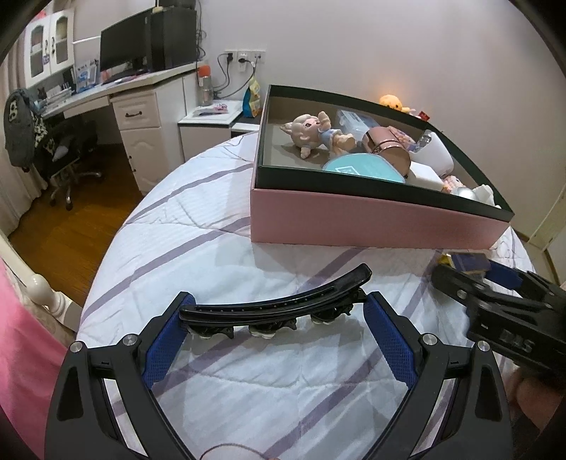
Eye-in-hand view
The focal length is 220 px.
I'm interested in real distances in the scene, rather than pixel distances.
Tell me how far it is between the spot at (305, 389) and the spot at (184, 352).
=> About 6.6 cm
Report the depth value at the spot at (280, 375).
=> About 9.4 cm
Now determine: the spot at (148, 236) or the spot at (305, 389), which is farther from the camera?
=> The spot at (148, 236)
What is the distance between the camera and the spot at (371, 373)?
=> About 9.5 cm
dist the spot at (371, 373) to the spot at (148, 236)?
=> About 17.4 cm
